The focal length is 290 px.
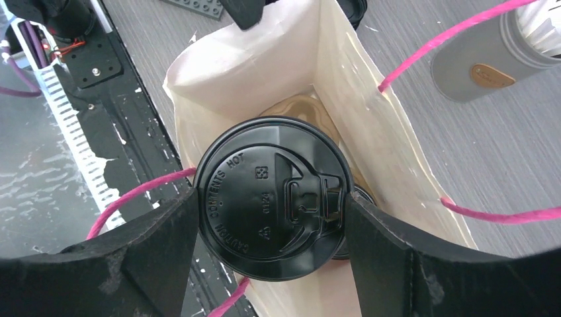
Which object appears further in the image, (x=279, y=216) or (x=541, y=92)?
(x=541, y=92)

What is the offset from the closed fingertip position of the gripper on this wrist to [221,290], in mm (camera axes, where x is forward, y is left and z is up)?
(262, 77, -168)

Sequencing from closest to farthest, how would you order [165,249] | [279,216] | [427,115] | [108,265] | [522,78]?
[108,265] → [165,249] → [279,216] → [522,78] → [427,115]

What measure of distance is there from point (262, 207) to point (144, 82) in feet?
1.252

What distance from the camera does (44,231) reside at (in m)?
0.396

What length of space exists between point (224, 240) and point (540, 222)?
22.30 inches

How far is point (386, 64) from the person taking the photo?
47.5 cm

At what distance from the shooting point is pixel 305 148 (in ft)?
0.470

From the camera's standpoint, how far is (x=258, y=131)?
0.144m

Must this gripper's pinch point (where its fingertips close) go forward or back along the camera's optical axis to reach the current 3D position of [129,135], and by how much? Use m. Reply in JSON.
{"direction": "forward", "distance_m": 0.276}

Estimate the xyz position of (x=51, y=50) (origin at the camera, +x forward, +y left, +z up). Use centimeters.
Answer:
(42.7, 34.1, 16.9)

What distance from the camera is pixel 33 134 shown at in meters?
0.410

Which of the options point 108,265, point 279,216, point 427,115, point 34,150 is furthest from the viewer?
point 427,115

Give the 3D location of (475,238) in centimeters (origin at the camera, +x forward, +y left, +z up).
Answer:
(45.4, -31.9, -12.2)

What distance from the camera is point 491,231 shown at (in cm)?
45.8

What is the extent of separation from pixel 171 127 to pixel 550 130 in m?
0.634

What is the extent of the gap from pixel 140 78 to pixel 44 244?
0.272 m

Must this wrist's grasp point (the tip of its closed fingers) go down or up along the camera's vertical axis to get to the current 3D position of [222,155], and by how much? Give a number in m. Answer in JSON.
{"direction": "up", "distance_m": 0.021}

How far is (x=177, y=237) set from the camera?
0.112m

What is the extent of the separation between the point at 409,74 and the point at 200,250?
1.434 ft

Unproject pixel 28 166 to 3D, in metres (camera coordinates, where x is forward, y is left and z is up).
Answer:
(0.404, 0.355, -0.007)

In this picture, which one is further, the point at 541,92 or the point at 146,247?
the point at 541,92

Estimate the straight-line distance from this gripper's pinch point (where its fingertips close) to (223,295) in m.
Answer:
0.322

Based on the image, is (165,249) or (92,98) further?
(92,98)

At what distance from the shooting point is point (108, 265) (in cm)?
6.6

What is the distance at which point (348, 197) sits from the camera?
0.447 feet
